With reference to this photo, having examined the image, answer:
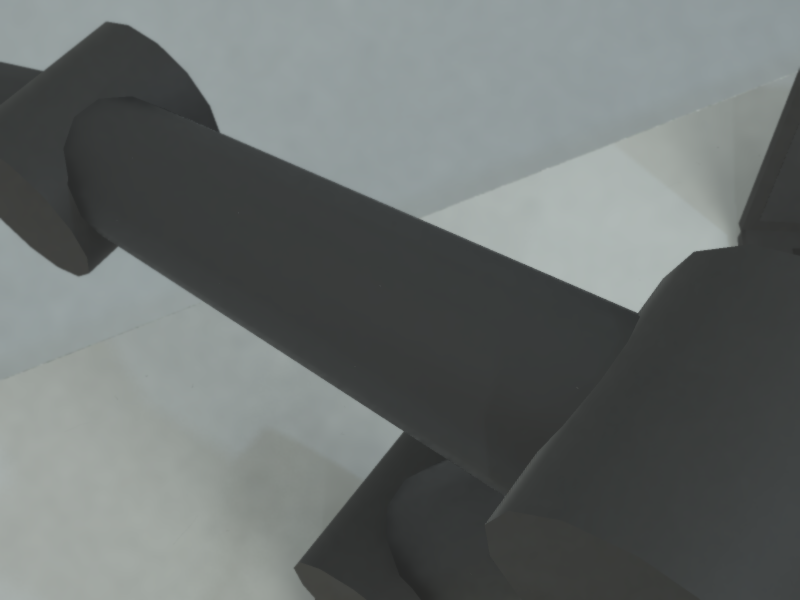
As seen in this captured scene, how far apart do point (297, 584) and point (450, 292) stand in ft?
1.020

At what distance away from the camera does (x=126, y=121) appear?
1.483 feet

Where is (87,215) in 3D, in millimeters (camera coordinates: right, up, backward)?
(-140, 38, -462)

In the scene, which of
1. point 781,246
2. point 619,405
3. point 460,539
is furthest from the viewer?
point 781,246

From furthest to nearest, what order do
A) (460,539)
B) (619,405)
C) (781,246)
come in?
(781,246) → (460,539) → (619,405)

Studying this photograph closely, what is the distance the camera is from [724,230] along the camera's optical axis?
696 millimetres

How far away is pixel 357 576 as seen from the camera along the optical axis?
42.1 centimetres

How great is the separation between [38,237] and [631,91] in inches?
54.02

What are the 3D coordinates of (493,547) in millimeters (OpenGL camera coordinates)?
(25, -65, -272)

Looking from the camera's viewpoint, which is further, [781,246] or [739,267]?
[781,246]

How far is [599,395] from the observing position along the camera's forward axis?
0.260 meters

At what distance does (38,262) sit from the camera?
151.2 centimetres

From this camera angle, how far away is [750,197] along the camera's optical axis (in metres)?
0.668

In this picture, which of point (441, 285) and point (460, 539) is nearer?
point (441, 285)

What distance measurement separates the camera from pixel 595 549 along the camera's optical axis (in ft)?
0.754

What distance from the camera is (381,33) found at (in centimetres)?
176.8

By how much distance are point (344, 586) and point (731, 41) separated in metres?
1.591

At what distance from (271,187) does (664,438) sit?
0.193 m

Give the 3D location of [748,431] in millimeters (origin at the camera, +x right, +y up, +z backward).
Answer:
(79, -30, -234)

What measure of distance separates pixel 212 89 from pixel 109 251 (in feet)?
4.079

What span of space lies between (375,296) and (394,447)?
0.165m

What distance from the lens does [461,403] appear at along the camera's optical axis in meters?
0.294

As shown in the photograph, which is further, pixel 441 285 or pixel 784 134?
pixel 784 134
